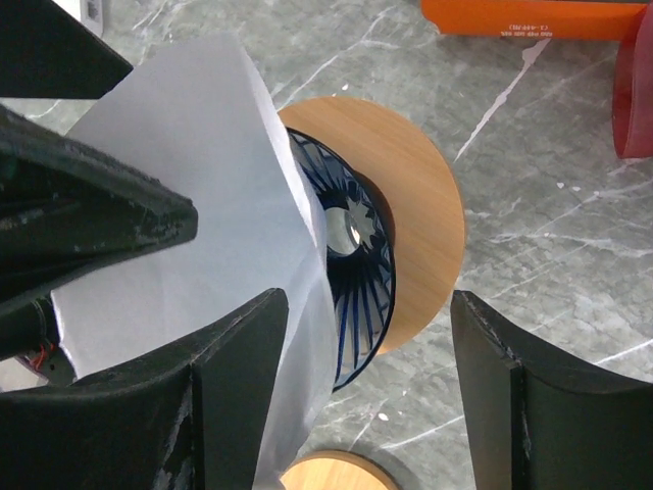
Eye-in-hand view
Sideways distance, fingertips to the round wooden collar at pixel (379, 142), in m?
right: 0.003
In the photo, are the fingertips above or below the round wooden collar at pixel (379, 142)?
below
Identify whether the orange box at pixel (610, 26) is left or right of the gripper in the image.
right
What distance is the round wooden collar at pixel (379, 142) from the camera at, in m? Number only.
0.192
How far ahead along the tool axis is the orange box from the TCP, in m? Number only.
0.183
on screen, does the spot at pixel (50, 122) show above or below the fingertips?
above
